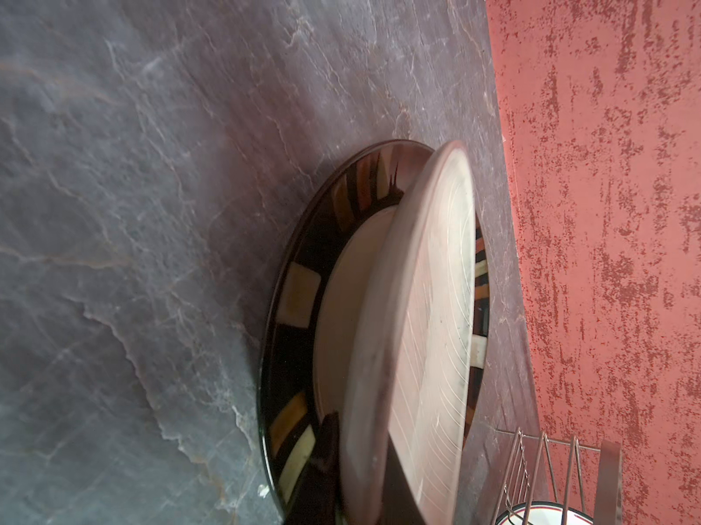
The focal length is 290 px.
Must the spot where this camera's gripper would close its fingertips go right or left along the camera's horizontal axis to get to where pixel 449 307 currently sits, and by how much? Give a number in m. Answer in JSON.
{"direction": "right", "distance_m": 0.070}

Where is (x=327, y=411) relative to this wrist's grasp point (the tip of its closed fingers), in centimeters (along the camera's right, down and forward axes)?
(-1.0, 1.1, 3.6)

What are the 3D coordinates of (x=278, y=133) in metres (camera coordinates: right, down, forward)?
(-0.034, -0.057, 0.139)

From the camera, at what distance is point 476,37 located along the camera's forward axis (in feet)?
0.980

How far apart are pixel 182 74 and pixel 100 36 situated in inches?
0.93

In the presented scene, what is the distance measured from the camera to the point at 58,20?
0.087 meters

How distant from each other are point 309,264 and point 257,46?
94 mm

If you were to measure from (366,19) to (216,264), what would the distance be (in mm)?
165

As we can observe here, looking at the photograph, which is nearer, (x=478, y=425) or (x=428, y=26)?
(x=428, y=26)

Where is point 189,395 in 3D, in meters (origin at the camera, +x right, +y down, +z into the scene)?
(-0.062, 0.048, 0.115)

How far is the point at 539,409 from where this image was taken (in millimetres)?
551

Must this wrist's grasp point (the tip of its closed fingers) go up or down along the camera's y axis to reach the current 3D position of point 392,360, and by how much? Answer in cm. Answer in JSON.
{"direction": "up", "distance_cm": 2.8}

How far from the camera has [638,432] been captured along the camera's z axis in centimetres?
44.3

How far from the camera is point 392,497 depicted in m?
0.062

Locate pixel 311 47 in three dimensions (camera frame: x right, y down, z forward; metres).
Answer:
(-0.020, -0.104, 0.152)

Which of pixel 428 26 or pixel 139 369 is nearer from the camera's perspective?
pixel 139 369

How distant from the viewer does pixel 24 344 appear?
8.4cm

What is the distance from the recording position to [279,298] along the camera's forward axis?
0.111m

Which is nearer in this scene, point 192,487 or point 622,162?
point 192,487

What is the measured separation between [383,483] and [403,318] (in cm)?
3.5

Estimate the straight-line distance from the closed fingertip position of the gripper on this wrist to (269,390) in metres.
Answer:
0.033

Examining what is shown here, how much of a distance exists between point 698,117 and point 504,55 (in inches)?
7.50

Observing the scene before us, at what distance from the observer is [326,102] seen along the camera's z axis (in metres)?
0.159

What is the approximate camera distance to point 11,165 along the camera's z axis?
82 mm

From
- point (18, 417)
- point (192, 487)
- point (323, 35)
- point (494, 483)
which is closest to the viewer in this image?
point (18, 417)

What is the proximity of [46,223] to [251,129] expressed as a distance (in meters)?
0.076

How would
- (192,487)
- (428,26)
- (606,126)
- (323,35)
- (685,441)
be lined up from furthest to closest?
(685,441), (606,126), (428,26), (323,35), (192,487)
